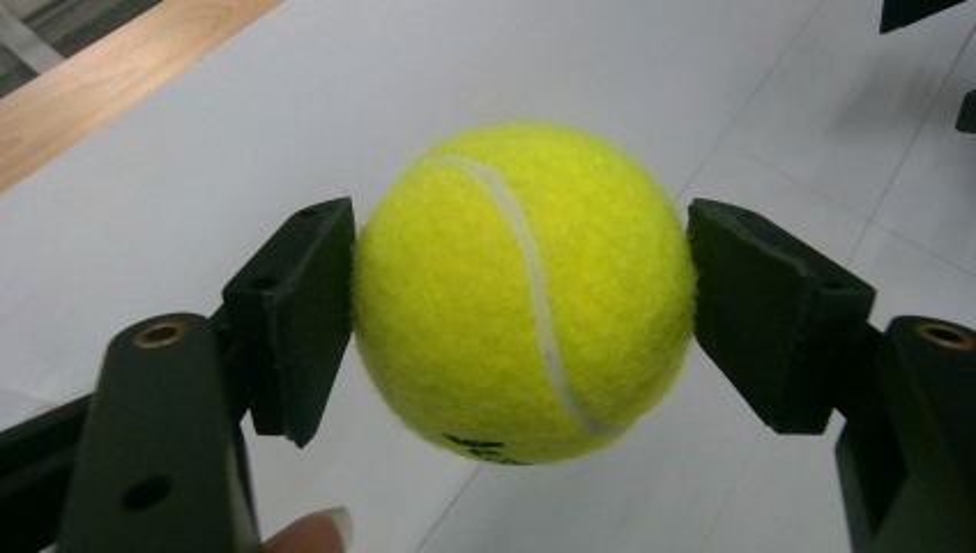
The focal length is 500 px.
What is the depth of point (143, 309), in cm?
24.5
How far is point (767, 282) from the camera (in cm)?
7.7
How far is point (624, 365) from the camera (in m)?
0.069
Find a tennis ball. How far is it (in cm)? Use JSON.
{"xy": [523, 270], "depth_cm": 6.4}
